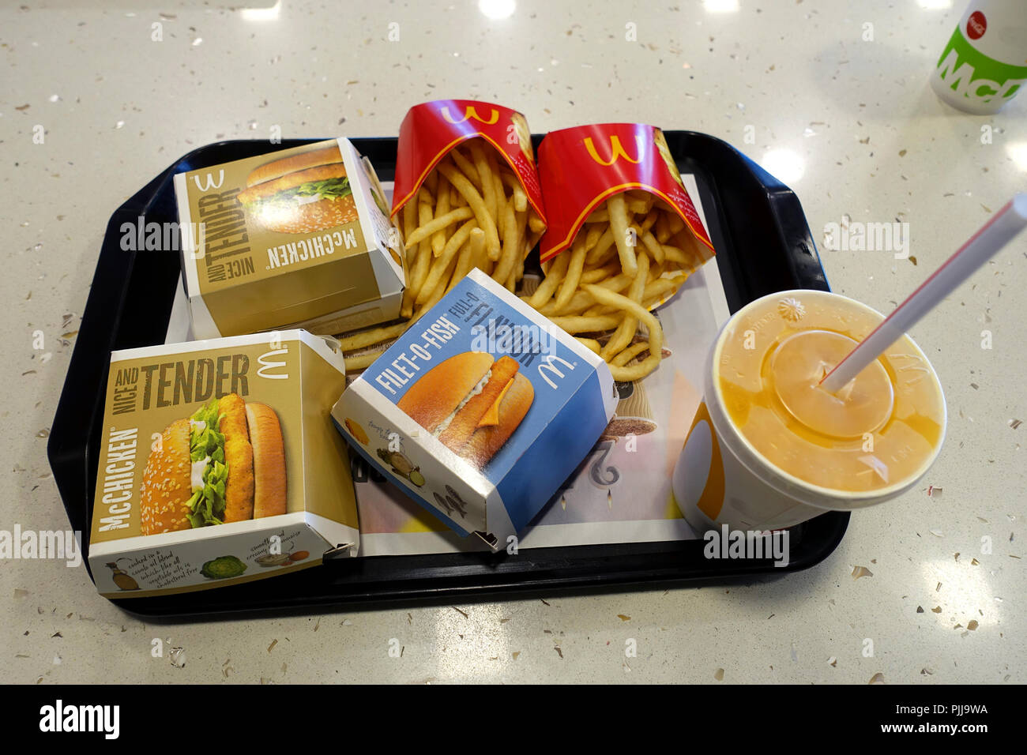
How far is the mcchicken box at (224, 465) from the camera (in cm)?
35.6
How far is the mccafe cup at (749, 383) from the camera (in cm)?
32.2
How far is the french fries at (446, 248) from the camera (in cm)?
44.5
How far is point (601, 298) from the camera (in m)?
0.440
